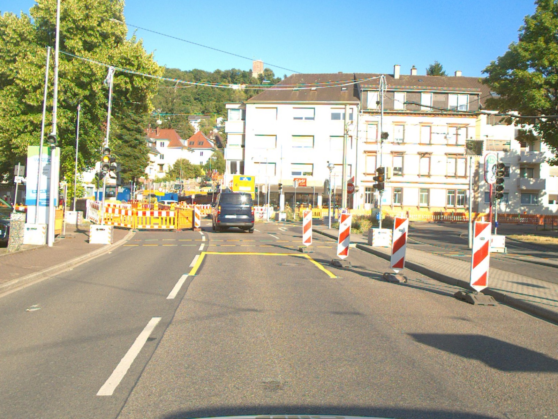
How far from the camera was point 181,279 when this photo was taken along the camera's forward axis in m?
11.1

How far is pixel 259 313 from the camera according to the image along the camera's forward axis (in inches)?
310

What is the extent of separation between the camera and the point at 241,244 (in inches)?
796

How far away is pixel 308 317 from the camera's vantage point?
765 cm

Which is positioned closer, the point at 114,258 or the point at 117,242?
the point at 114,258

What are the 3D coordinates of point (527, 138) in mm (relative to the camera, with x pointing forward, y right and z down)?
(31542, 13813, -3773)

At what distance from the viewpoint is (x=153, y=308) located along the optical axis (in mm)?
8102

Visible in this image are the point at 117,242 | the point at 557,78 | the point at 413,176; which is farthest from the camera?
the point at 413,176

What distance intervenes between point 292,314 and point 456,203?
190ft

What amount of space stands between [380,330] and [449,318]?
5.12 feet

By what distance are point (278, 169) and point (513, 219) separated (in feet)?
81.8

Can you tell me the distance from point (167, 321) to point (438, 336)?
338 centimetres

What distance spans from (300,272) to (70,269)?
541cm

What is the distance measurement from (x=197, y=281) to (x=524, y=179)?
191ft

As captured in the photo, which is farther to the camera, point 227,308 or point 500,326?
point 227,308

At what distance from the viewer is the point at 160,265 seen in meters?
13.7

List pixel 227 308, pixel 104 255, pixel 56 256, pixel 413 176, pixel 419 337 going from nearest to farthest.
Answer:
pixel 419 337
pixel 227 308
pixel 56 256
pixel 104 255
pixel 413 176

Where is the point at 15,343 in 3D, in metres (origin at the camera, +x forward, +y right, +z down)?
(6.12, -2.87, 1.39)

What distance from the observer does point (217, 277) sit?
11.5 m

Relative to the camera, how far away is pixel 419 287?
420 inches

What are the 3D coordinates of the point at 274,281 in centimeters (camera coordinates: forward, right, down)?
(1102, -9, 134)

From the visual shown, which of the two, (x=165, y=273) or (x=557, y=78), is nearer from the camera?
(x=165, y=273)

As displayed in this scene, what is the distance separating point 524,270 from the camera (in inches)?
591
